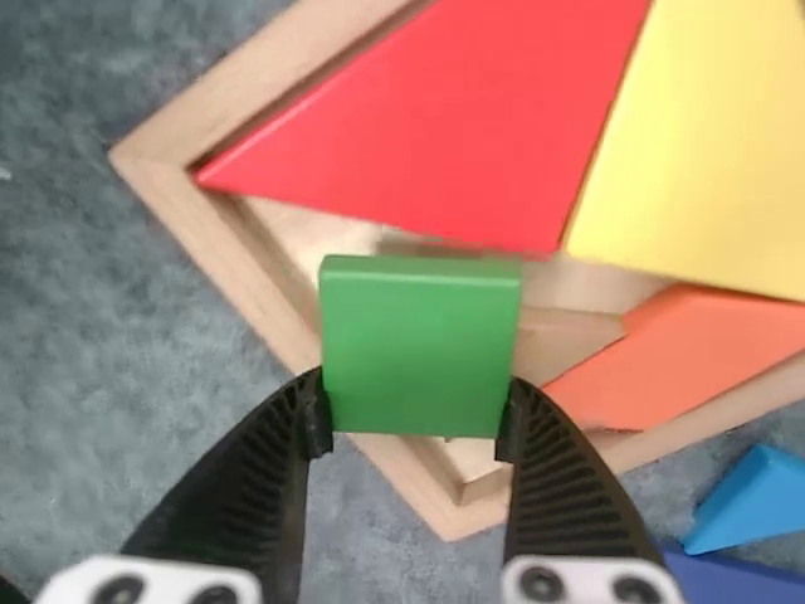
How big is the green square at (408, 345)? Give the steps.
Physical span ≈ 3.6 cm
Edges: (324, 343), (512, 349)
Span in pixels = √((512 − 324)² + (349 − 343)²) = 188 px
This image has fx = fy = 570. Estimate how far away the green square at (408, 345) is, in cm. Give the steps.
Depth = focal length × physical span / span in pixels = 570 × 3.6 / 188 = 10.9 cm
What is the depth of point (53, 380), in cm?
13.5
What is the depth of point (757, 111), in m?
0.10
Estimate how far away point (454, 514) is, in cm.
14.2
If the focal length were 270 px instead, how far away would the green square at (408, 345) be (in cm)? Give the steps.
Depth = focal length × physical span / span in pixels = 270 × 3.6 / 188 = 5.2 cm
